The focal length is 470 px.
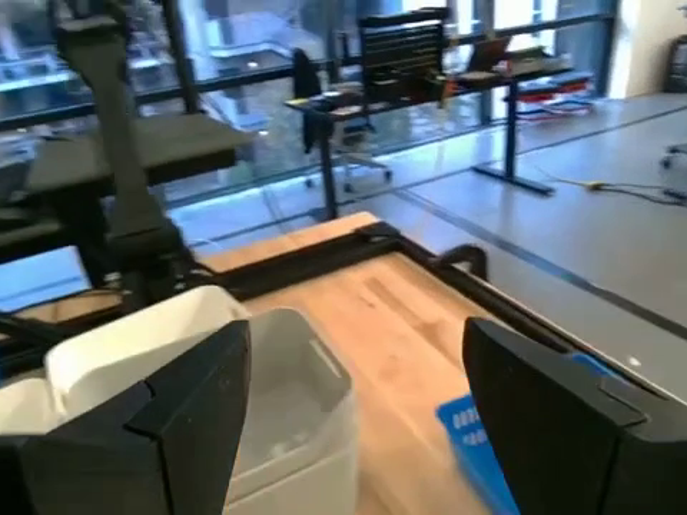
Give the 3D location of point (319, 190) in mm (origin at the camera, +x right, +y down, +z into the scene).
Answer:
(-181, -495, 3459)

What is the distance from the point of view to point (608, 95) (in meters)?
5.04

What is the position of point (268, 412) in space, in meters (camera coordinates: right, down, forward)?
(-0.071, 0.146, 0.434)

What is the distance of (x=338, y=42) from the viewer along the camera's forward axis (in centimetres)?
358.0

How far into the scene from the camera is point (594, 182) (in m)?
3.19

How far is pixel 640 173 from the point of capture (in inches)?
127.98

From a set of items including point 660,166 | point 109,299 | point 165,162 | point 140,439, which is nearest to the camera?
point 140,439

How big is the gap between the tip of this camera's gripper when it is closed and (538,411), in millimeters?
43

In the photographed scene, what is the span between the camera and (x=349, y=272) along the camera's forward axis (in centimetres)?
70.9

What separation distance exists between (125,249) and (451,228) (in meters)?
2.42

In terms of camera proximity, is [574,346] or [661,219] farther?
[661,219]

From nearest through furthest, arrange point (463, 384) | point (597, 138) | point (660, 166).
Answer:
1. point (463, 384)
2. point (660, 166)
3. point (597, 138)

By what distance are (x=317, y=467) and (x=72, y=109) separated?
3.41m

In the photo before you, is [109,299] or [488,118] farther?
[488,118]

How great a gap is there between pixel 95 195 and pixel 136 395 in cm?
94.2

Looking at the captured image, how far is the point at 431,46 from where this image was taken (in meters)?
2.30

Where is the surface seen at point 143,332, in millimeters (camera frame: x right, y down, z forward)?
(-223, 84, 504)

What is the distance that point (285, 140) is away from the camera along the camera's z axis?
3597 mm

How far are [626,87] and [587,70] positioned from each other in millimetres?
425

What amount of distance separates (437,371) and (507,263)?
78.93 inches

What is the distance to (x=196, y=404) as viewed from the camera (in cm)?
6.8

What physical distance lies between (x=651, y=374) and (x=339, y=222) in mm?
1409

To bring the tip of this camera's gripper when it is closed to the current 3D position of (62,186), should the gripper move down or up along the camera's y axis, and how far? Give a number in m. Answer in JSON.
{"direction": "up", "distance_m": 0.154}

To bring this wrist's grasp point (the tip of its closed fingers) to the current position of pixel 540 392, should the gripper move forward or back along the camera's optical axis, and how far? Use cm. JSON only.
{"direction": "back", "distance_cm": 3.2}

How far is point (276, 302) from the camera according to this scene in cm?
65.6

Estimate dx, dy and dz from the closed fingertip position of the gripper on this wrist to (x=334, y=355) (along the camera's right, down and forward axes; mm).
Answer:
(-12, 60, 262)

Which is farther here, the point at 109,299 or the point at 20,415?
the point at 109,299
